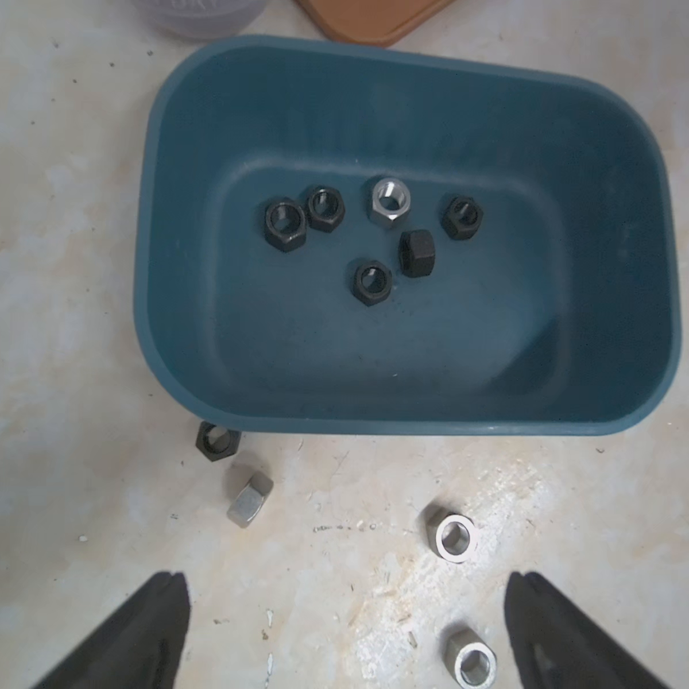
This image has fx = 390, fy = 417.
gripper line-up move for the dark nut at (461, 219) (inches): 3.1 to the right, then 2.1 up
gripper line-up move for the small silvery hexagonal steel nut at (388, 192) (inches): 1.3 to the right, then 2.7 up
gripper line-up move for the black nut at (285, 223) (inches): 1.1 to the left, then 2.1 up
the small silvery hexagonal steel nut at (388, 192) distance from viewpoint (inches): 9.1
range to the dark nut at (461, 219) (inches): 9.3
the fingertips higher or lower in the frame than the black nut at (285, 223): lower
